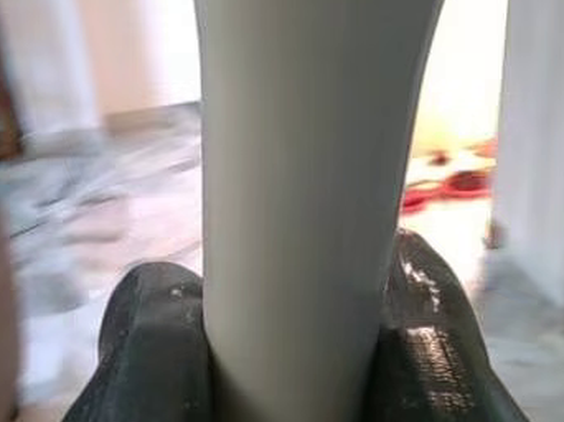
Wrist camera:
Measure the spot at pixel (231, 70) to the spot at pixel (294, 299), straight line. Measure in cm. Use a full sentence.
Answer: The direct distance between the spot at pixel (231, 70) and the spot at pixel (294, 299) works out to 2.3 cm.
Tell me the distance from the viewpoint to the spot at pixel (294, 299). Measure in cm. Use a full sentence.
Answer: The z-distance from the camera to the spot at pixel (294, 299) is 6.7 cm.
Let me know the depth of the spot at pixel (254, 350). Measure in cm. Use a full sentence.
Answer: The camera is separated from the spot at pixel (254, 350) by 6.9 cm.
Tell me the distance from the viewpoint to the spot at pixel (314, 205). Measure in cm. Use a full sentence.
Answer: From the lens, the spot at pixel (314, 205) is about 6.4 cm away.
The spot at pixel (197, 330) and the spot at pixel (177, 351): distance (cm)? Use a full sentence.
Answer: The distance of the spot at pixel (197, 330) from the spot at pixel (177, 351) is about 0.5 cm.
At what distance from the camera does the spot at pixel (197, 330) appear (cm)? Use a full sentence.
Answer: Along the camera's viewing axis, the spot at pixel (197, 330) is 7.3 cm out.
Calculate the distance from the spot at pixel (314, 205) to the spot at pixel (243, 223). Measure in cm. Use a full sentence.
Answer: A string stretched from the spot at pixel (314, 205) to the spot at pixel (243, 223) would measure 0.7 cm.
